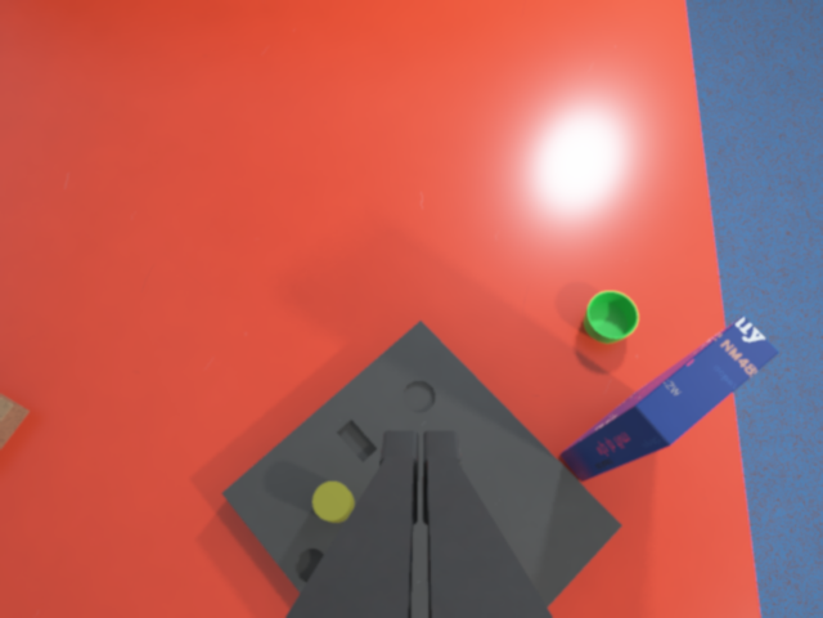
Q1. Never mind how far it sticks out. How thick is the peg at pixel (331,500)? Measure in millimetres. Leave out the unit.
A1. 26

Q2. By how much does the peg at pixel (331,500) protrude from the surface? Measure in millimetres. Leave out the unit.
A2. 30

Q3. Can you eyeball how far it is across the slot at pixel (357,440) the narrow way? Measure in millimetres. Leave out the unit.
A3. 15

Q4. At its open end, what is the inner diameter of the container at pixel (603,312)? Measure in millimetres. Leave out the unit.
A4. 39

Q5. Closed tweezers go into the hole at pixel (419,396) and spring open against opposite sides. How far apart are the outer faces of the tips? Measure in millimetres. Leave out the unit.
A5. 25

